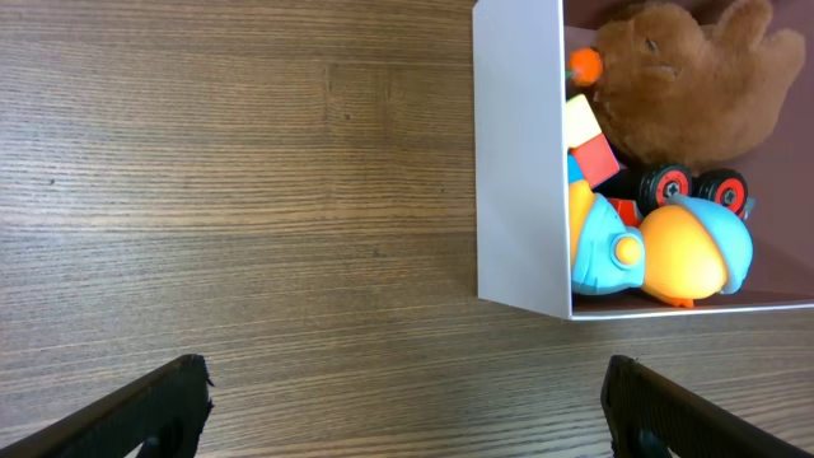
the cube at (594, 158) fingertip range ... 18.6 centimetres
the box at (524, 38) fingertip range ... 18.0 centimetres
the plush fingertip range ... 23.5 centimetres
